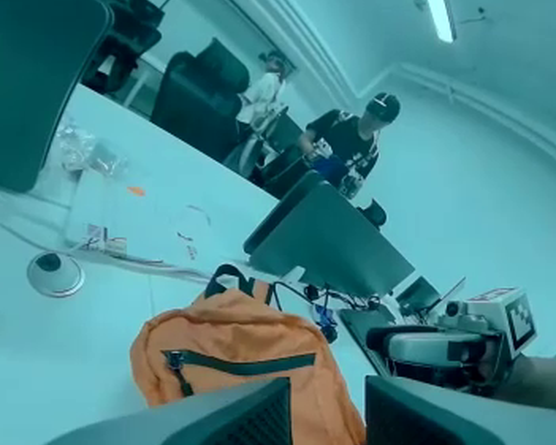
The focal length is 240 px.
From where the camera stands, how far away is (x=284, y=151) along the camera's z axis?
8.984 feet

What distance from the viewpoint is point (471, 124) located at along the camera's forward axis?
77.67 inches

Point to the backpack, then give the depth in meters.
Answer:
(225, 342), 0.206 meters

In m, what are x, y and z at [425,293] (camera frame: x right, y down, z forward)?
(0.891, 0.420, 1.228)

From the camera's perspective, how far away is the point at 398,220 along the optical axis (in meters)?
2.088

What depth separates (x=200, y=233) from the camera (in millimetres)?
489

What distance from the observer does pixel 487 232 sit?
61.76 inches

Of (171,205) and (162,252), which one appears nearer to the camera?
(162,252)

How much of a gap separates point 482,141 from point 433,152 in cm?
53.1

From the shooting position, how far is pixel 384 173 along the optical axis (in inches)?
92.39

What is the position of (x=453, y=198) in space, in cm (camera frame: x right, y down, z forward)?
(158.6, -27.6, 183.9)

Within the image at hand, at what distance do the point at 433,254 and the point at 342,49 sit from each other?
2.421m

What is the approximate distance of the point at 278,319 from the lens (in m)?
0.249

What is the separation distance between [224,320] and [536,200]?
2578 mm

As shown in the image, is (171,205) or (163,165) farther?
(163,165)

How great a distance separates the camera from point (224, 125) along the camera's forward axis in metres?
1.404

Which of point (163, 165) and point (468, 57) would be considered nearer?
point (163, 165)

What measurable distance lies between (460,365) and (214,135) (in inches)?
59.03
